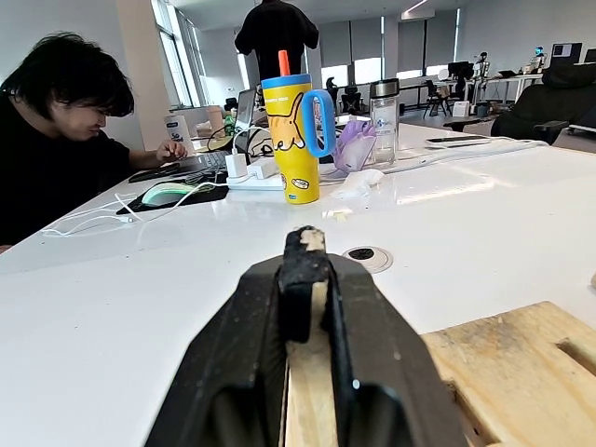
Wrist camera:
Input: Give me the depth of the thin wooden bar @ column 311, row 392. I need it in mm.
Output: Roughly 80 millimeters.
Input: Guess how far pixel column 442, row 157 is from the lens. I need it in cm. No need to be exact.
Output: The camera is 58 centimeters from pixel column 442, row 157.
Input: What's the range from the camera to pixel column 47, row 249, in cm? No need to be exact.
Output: Roughly 43 centimeters from the viewpoint.
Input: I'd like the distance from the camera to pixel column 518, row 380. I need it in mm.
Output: Roughly 141 millimeters.
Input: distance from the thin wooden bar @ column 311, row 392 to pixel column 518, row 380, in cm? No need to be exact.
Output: 12 centimeters
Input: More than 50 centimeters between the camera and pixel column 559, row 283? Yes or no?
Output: no
